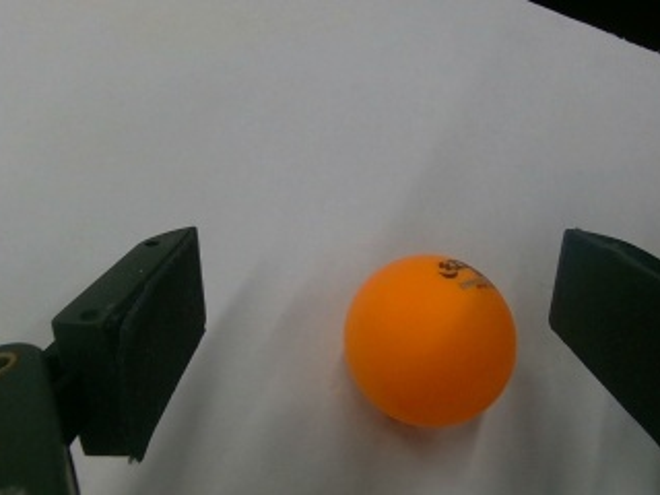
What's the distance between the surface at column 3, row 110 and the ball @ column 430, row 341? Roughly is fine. 0.15 m
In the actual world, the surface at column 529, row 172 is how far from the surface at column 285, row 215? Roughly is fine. 0.10 m
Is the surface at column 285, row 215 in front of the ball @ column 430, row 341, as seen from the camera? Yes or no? No
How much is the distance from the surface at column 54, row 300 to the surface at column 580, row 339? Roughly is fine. 0.13 m
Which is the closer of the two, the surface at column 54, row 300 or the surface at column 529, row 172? The surface at column 54, row 300
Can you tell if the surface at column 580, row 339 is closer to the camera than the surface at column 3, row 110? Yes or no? Yes
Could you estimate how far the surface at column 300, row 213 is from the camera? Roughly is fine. 0.14 m
